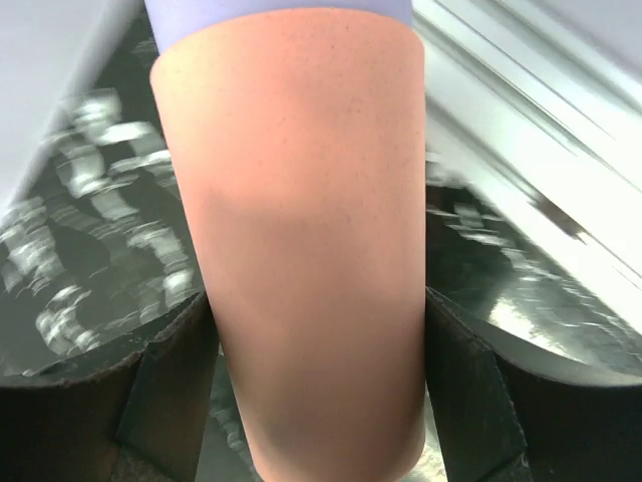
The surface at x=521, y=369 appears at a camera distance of 2.9 inches.
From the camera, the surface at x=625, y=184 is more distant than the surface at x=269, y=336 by 2.9 inches.
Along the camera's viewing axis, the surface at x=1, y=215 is 11.7 inches out.
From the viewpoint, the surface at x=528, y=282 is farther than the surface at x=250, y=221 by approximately 3.8 inches.
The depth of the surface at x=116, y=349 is 3.5 inches.
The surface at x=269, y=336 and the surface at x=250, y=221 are 1.2 inches apart.
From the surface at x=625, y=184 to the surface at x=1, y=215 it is 15.9 inches.
